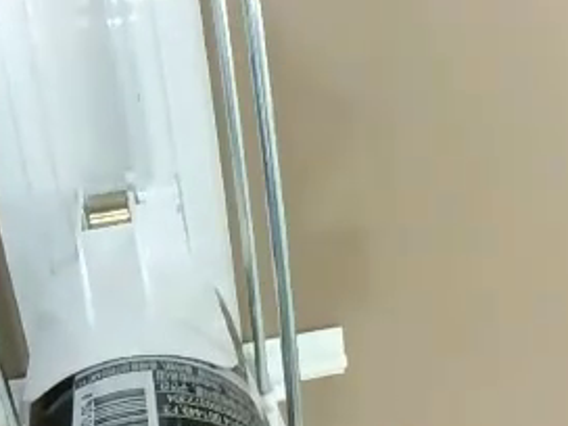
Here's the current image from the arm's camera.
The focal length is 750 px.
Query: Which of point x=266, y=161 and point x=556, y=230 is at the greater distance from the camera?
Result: point x=556, y=230
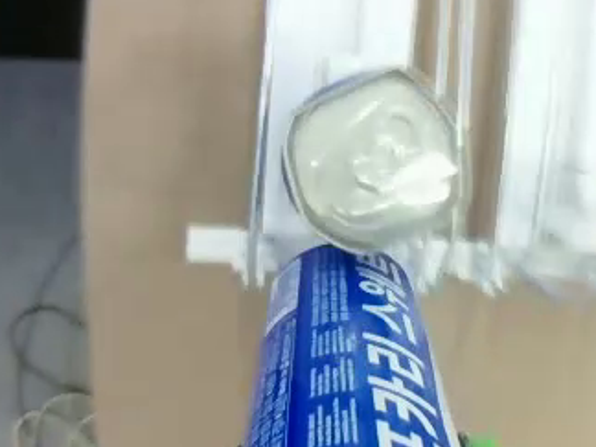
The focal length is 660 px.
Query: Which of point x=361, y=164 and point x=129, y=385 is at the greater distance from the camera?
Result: point x=129, y=385
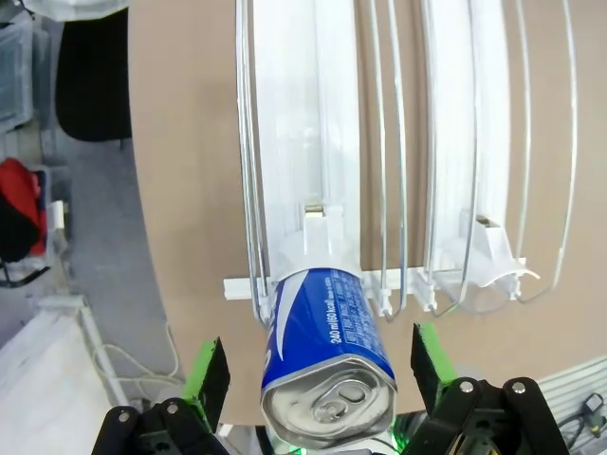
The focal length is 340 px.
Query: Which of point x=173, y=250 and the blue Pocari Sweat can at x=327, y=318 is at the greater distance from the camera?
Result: point x=173, y=250
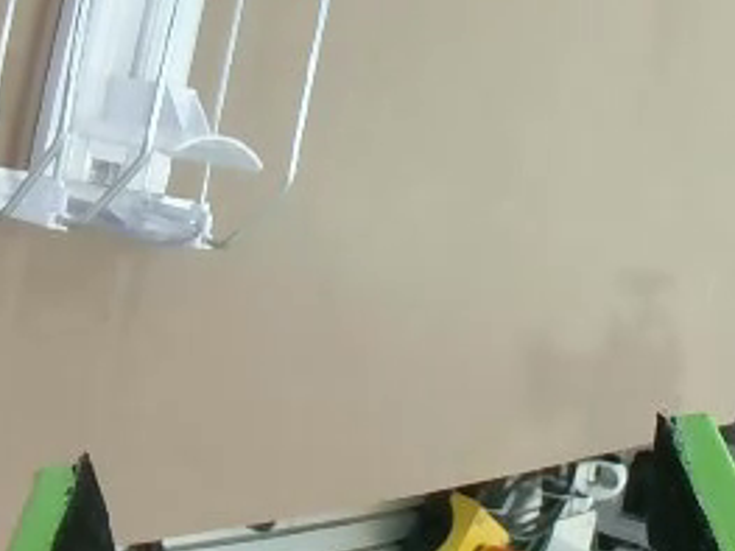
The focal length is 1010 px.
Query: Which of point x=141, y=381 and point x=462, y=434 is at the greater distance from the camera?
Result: point x=462, y=434
